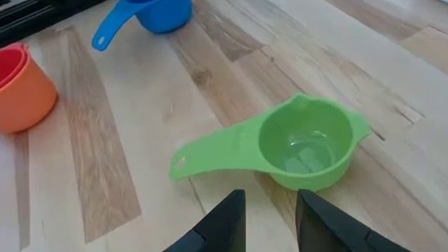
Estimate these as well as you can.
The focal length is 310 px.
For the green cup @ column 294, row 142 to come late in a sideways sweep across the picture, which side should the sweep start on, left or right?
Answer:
Left.
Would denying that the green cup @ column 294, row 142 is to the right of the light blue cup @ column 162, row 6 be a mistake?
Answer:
Yes.
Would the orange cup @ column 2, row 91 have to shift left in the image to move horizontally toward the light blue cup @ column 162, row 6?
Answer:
No.
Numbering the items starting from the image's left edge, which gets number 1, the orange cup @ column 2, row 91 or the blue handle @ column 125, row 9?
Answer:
The orange cup.
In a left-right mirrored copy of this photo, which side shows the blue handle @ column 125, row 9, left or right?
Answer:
Right.
